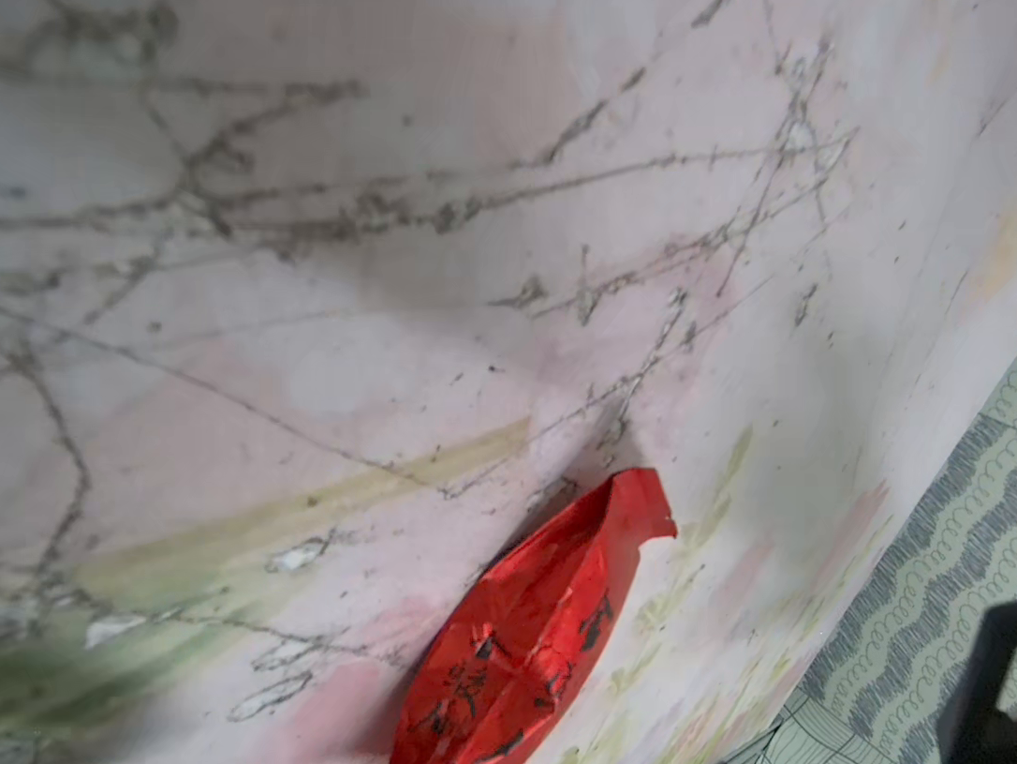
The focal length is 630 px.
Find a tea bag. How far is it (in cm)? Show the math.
Position in the image: (521, 666)
Opposite edges: (447, 619), (567, 709)
Apparent size = sqrt((567 - 447)^2 + (709 - 619)^2) = 150 px
True size ≈ 3.5 cm
Depth = focal length * true size / apparent size = 630 * 3.5 / 150 = 14.7 cm
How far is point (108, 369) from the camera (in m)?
0.071
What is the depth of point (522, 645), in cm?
14.0
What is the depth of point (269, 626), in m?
0.108
